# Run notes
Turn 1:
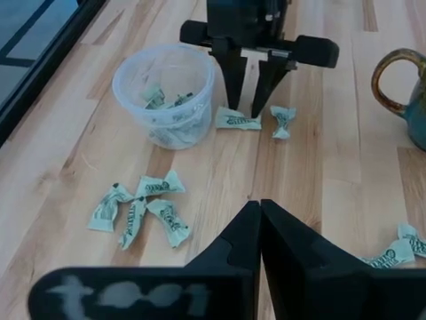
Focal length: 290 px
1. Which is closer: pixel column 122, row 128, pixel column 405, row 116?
pixel column 405, row 116
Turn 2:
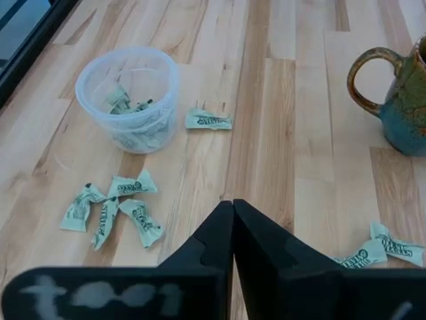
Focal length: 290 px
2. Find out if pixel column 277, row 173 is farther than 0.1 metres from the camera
Yes.
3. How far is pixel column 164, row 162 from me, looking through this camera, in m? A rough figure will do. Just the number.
0.34
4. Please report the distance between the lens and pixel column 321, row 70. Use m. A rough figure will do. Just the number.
0.41
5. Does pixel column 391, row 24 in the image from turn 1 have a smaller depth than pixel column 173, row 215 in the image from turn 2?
No.
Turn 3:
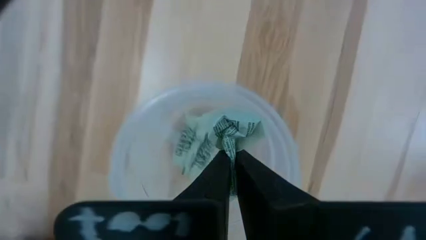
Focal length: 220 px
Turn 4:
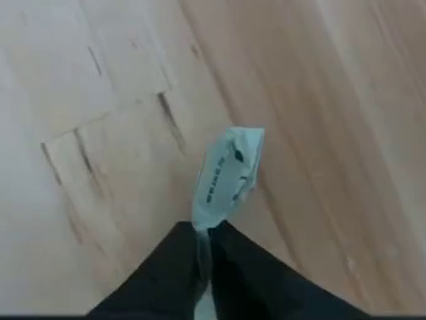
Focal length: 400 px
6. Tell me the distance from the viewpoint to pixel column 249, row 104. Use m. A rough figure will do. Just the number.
0.10
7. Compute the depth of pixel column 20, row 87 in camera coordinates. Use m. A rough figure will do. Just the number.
0.10
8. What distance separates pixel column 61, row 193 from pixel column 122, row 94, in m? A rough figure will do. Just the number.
0.03
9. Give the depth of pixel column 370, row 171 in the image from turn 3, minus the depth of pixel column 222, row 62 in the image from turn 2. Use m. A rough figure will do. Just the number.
-0.22
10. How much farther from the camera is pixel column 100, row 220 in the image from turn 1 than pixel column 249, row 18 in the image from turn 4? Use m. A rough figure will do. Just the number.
0.21
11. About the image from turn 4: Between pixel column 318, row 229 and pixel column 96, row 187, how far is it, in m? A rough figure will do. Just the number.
0.06
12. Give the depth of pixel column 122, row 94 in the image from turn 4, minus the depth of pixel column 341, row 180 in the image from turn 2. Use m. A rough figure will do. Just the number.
-0.22
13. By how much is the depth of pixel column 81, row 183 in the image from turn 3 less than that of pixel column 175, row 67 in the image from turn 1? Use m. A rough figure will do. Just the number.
0.14
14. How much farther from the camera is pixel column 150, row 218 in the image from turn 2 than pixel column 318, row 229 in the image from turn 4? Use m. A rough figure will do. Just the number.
0.19
